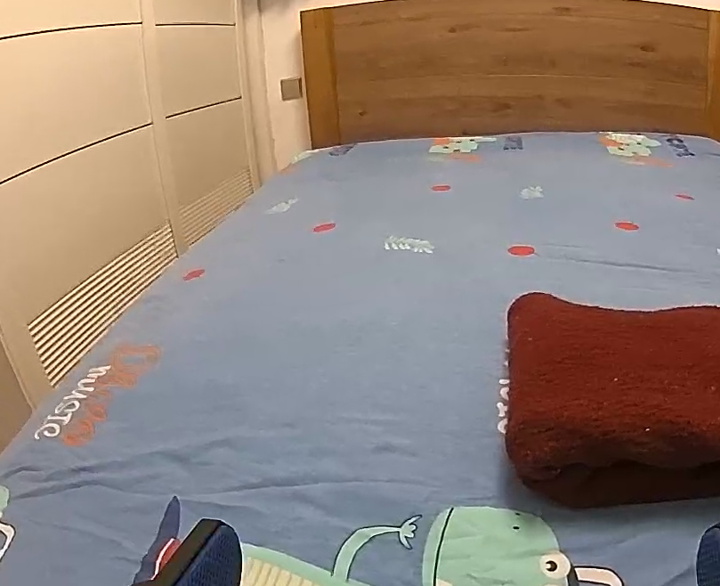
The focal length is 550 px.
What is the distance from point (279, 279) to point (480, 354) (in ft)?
1.24

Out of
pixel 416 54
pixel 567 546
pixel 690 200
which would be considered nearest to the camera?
pixel 567 546

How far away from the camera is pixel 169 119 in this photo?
1509 millimetres

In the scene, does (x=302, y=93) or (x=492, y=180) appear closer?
(x=492, y=180)

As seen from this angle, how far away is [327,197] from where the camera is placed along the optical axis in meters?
1.23

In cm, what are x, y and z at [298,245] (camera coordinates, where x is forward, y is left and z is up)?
(96.1, 10.9, 8.4)

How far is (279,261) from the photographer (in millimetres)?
907

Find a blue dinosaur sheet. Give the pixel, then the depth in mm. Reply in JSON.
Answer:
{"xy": [319, 335], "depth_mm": 657}

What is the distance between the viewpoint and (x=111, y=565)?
0.38 metres

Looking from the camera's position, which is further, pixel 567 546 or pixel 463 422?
pixel 463 422

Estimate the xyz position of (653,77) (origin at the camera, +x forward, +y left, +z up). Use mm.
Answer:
(1614, -976, 791)

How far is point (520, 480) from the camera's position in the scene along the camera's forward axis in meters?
0.39

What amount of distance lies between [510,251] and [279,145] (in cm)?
152.7

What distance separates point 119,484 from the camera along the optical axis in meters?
0.47

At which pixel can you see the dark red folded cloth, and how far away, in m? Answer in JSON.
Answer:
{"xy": [656, 393], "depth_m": 0.345}

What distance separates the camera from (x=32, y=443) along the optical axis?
55.2 cm

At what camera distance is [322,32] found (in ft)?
6.04

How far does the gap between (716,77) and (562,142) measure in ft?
2.23

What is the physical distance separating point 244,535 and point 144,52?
1.38m
